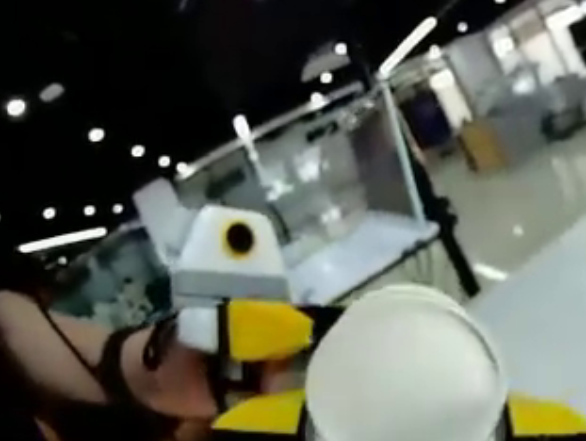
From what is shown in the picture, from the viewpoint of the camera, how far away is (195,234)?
0.888 ft

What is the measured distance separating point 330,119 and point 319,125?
0.171 meters

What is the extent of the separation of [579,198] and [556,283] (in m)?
2.970

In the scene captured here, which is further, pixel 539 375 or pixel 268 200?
pixel 268 200

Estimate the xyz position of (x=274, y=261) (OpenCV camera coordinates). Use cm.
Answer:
(-1.4, 2.8, 28.4)

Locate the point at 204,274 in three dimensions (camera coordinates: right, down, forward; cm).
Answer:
(-6.0, 3.5, 26.0)

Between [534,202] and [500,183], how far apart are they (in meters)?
1.260

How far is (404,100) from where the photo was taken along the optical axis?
17.052 ft

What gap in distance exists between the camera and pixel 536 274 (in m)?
0.574

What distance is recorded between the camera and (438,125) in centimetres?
502.7

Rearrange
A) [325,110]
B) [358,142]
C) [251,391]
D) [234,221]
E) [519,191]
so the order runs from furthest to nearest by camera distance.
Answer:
[325,110]
[519,191]
[358,142]
[234,221]
[251,391]

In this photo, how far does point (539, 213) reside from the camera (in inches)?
116.44

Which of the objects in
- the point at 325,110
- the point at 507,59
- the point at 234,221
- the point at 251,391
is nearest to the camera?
the point at 251,391

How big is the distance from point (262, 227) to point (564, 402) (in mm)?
334

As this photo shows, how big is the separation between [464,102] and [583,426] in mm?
5419

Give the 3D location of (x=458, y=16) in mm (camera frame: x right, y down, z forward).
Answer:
(2056, -2777, 4520)

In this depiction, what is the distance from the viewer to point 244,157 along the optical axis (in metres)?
5.654

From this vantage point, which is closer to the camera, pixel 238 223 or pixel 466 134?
pixel 238 223

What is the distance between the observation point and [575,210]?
2593 mm

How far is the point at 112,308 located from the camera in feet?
18.026

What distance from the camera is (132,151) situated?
5301 mm

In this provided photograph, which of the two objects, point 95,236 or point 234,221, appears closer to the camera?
point 234,221

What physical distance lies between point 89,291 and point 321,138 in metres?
4.104
